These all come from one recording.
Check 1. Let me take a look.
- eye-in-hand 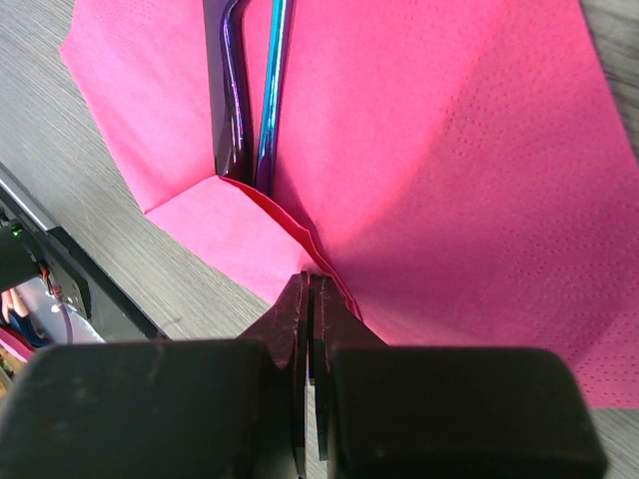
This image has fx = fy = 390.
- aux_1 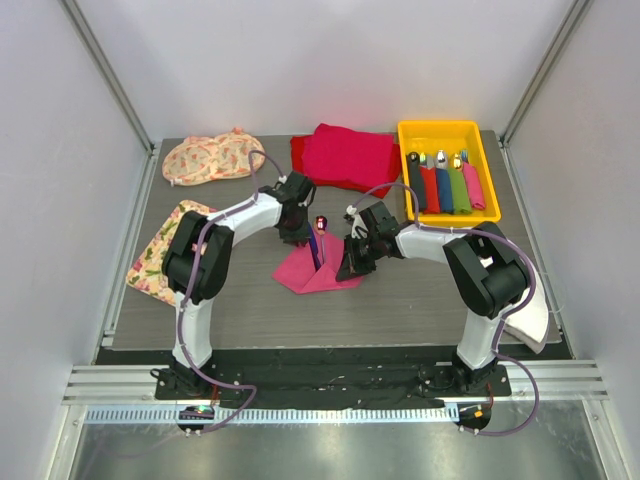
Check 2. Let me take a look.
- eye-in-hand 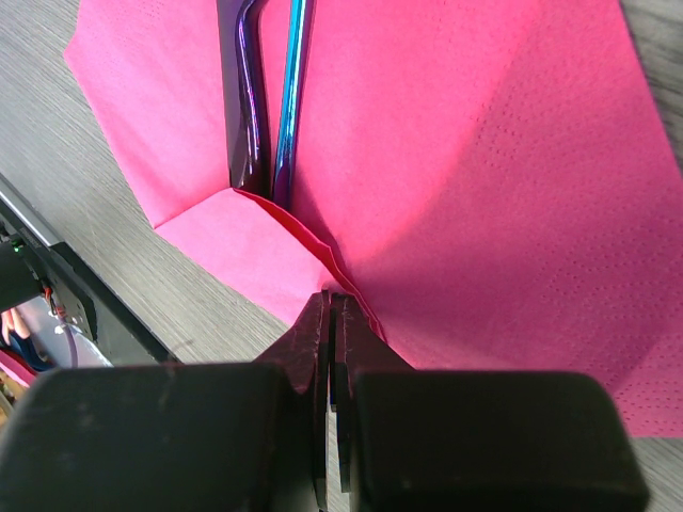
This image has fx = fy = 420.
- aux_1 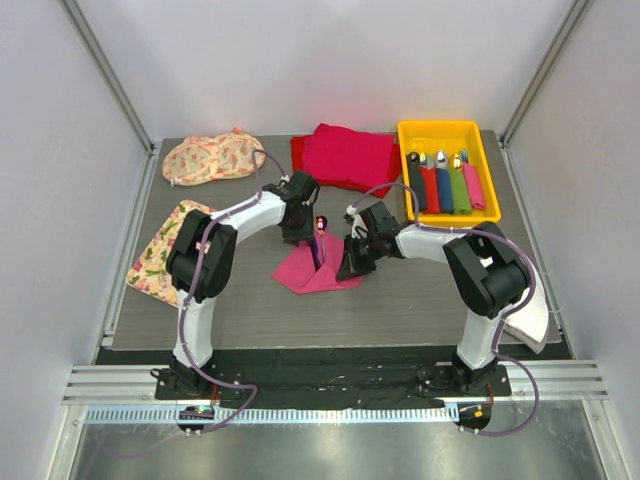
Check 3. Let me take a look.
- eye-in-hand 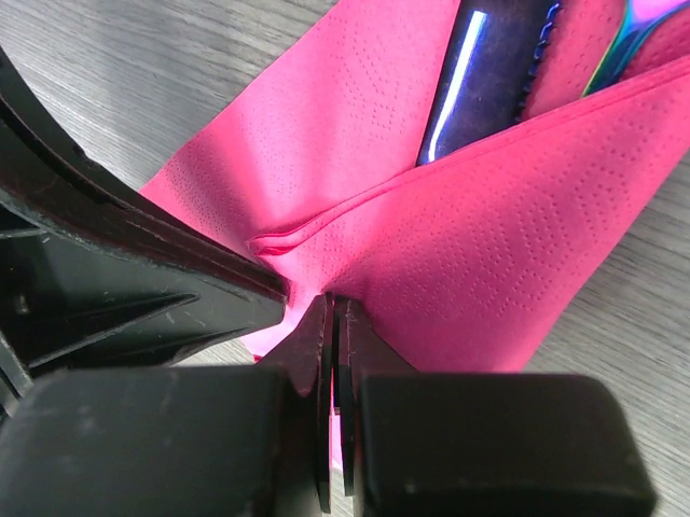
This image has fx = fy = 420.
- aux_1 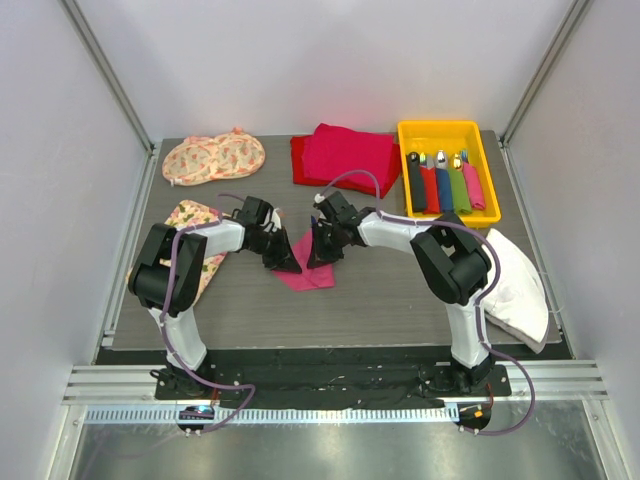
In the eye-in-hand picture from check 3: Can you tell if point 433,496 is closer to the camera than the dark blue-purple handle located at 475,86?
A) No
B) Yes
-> B
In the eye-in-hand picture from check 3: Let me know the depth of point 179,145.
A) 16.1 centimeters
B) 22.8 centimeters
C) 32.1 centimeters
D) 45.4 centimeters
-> A
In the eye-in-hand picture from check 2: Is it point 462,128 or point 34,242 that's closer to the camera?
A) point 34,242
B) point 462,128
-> B
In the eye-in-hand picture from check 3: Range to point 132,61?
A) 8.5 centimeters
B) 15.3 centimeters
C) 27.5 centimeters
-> B
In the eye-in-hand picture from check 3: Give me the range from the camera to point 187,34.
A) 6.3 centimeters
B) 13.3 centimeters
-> B
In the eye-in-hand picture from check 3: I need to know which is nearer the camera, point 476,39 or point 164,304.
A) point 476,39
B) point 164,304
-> A
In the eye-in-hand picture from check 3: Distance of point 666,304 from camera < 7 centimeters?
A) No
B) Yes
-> A
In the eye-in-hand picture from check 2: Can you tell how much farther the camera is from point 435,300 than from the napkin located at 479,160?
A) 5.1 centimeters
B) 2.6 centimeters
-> B
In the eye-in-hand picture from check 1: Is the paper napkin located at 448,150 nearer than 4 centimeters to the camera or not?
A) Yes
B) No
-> B
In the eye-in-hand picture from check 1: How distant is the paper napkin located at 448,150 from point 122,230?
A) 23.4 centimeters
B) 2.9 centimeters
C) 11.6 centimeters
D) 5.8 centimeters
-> A
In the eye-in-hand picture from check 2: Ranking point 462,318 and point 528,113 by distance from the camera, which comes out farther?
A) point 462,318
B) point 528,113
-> A
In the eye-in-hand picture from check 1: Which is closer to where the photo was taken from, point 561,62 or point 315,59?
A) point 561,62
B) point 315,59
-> A
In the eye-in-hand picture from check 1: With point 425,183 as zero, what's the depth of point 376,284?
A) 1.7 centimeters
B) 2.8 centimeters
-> B
